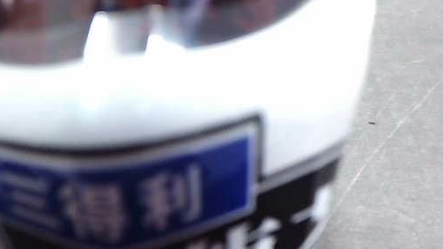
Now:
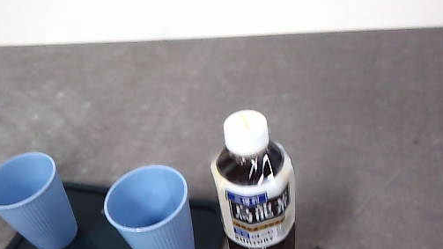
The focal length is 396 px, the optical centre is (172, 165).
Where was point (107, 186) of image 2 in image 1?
out of view
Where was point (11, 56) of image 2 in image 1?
out of view
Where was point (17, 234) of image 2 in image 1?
out of view
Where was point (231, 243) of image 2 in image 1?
out of view
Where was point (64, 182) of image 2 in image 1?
out of view
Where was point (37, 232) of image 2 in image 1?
out of view
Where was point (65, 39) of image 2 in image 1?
out of view
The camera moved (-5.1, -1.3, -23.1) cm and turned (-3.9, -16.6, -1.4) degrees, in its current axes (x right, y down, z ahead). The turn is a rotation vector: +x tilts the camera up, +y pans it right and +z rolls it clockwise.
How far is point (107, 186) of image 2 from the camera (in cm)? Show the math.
In image 1: out of view, so can't triangulate
Depth ≈ 55.5 cm
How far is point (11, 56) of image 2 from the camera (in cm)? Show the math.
In image 1: out of view, so can't triangulate
Depth ≈ 90.5 cm
